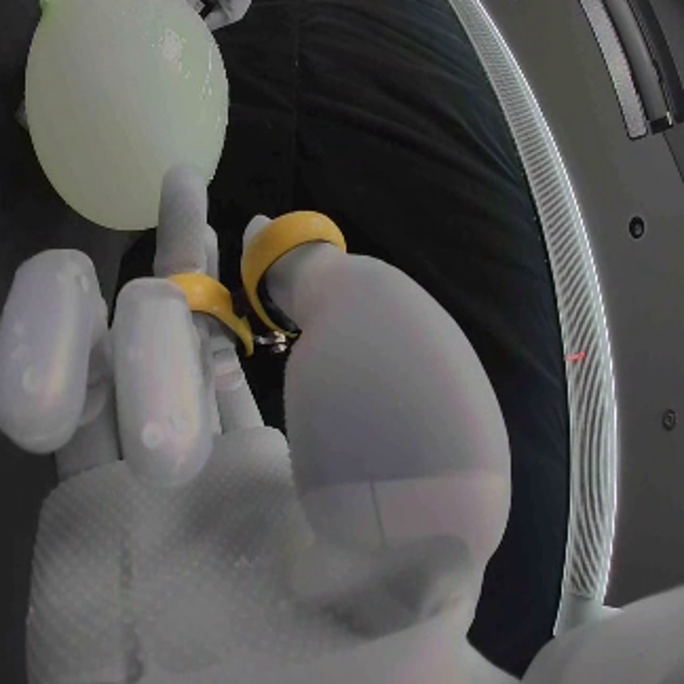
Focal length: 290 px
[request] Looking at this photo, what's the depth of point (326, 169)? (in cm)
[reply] 83.8cm or so.
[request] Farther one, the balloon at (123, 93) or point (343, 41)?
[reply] The more distant is point (343, 41).
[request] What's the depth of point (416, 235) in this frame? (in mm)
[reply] I'd estimate 951mm.
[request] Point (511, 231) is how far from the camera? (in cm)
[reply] That's 120.3cm.
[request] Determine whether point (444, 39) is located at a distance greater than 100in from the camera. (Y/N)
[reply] N.
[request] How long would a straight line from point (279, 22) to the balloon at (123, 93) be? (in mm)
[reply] It's about 1292mm.
